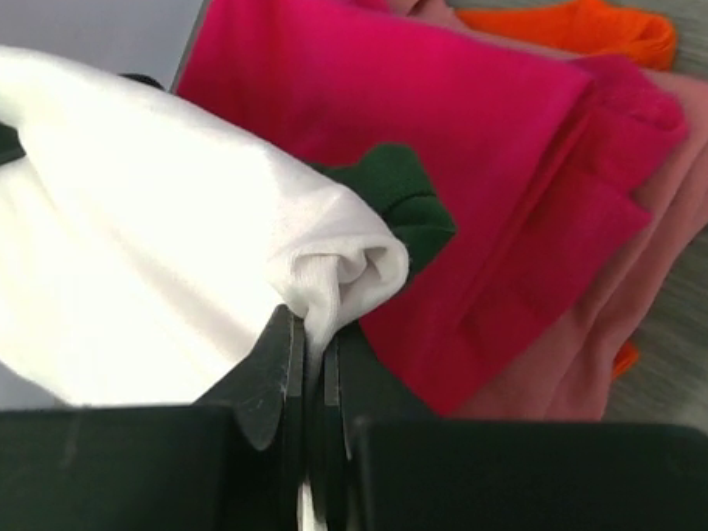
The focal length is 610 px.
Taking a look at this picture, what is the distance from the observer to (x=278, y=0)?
283mm

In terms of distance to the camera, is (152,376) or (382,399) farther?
(152,376)

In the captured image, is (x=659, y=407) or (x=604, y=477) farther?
(x=659, y=407)

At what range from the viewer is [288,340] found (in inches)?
4.65

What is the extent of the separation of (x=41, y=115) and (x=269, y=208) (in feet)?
0.458

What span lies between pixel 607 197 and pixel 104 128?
0.583 feet

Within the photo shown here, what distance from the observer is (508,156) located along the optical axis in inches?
8.14

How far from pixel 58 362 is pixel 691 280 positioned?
0.270m

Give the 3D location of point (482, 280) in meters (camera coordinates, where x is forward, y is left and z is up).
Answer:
(0.217, -0.045, -0.005)

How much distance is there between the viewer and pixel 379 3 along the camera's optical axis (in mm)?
297

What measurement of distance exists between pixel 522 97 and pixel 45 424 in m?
0.199

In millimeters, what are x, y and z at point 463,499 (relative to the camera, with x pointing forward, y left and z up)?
(33, -6, -13)

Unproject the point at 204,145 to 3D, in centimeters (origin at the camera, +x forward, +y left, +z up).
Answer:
(18.3, 4.6, 3.7)

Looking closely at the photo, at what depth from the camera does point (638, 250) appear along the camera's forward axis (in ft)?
0.716

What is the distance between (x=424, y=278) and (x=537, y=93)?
74 mm

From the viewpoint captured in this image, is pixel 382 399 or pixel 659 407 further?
pixel 659 407

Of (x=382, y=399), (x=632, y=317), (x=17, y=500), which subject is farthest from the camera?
(x=632, y=317)

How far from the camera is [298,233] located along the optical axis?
139mm

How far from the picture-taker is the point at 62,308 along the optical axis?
0.830ft

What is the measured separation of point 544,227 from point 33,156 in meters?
0.206

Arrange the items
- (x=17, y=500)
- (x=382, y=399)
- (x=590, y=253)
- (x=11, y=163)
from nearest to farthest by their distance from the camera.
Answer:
(x=17, y=500), (x=382, y=399), (x=590, y=253), (x=11, y=163)

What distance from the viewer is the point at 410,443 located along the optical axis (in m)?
0.040

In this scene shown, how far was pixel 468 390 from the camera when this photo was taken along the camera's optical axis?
23.1 cm
